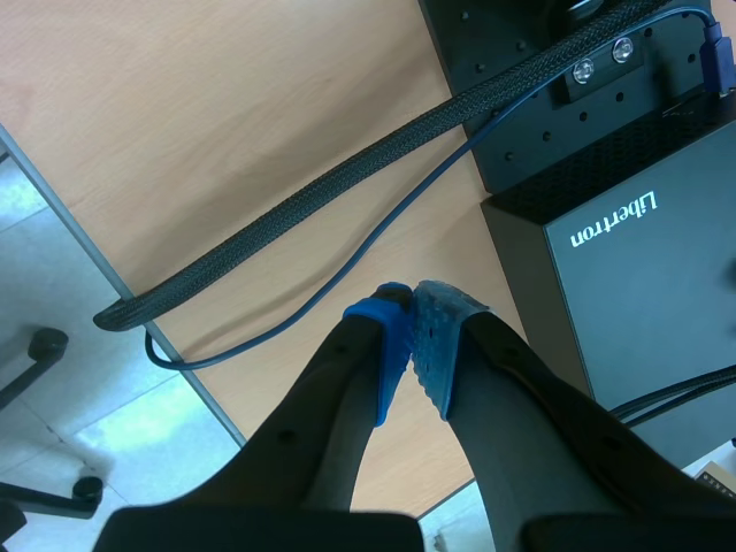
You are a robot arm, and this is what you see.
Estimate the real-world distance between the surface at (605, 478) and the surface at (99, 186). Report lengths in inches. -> 11.0 in
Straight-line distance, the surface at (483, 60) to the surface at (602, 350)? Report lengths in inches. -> 7.8 in
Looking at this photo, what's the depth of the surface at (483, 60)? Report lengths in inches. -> 10.8 in
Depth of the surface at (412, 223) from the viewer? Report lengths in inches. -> 12.3 in
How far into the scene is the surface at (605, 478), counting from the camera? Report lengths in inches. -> 2.3 in
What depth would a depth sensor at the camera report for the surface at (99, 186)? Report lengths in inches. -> 9.9 in
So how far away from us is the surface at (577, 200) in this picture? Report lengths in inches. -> 10.2 in
